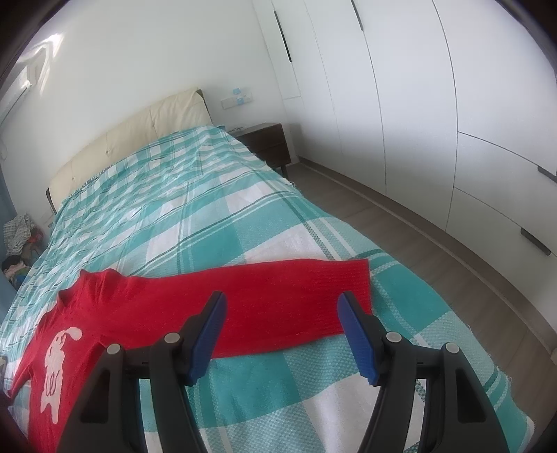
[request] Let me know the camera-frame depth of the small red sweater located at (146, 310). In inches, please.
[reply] about 9.1 inches
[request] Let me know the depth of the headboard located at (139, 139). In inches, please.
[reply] about 47.7 inches
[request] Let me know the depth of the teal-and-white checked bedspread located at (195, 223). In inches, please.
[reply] about 13.9 inches
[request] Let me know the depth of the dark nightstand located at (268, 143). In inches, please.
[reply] about 56.3 inches
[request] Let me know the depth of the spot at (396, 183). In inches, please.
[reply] about 35.6 inches
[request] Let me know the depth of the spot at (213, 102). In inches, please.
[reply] about 56.9 inches
